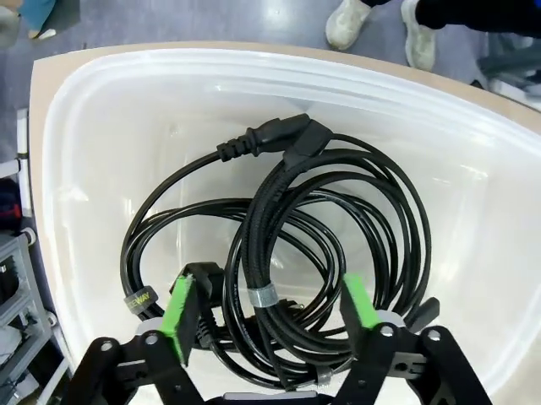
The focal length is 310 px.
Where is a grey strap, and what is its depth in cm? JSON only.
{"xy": [264, 297], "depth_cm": 16.8}
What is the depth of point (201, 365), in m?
0.29
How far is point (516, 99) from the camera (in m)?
0.94
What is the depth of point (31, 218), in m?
1.14
